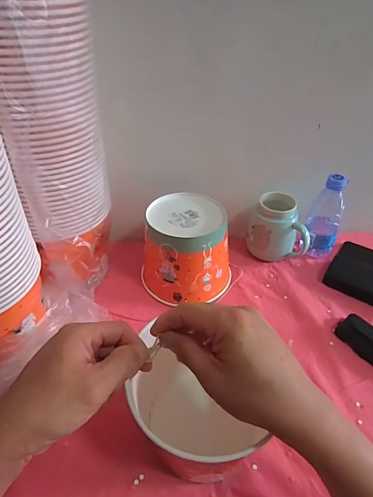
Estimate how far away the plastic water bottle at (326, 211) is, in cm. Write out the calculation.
Endpoints: (336, 174), (313, 257)
Physical size ≈ 16.1 cm
Size in the image = sqrt((336 - 313)^2 + (257 - 174)^2) = 86 px
Focal length ≈ 340 px
Distance = focal length * physical size / size in the image = 340 * 16.1 / 86 = 63.7 cm
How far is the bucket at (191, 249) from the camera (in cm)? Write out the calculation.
Endpoints: (176, 193), (176, 305)
Physical size ≈ 19.2 cm
Size in the image = 305 - 193 = 112 px
Distance = focal length * physical size / size in the image = 340 * 19.2 / 112 = 58.3 cm
